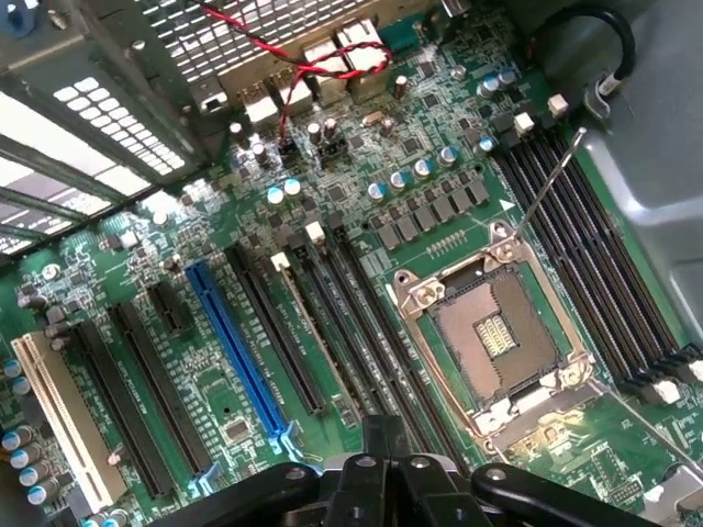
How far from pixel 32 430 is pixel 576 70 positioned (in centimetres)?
31.5

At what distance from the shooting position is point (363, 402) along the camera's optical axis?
21.2 cm

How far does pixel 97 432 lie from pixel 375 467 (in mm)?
162

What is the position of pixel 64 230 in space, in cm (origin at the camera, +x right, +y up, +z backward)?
(-13.8, 1.9, -20.7)

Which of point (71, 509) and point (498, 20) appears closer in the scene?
point (71, 509)

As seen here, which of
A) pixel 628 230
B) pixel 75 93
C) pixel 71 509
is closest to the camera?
pixel 75 93

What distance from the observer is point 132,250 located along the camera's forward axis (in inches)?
8.39

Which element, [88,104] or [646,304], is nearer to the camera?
[88,104]

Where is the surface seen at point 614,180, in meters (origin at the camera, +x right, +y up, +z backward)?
(0.139, 0.046, -0.226)

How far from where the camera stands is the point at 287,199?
21.9 cm

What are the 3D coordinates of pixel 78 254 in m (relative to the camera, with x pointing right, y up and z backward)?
(-0.134, 0.007, -0.211)

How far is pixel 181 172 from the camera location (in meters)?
0.21

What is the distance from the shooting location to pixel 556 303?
22.2cm

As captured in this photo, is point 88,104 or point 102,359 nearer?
point 88,104

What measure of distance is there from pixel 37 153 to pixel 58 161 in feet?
0.03

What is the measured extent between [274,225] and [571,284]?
0.15 m

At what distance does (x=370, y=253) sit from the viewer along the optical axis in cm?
21.9

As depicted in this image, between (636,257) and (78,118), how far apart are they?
0.26 metres

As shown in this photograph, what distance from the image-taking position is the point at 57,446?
0.20m

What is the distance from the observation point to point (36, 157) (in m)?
0.15

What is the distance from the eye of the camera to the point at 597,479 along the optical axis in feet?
0.71

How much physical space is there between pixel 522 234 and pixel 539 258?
15 millimetres

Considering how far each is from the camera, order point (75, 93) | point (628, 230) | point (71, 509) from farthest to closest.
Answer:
point (628, 230)
point (71, 509)
point (75, 93)
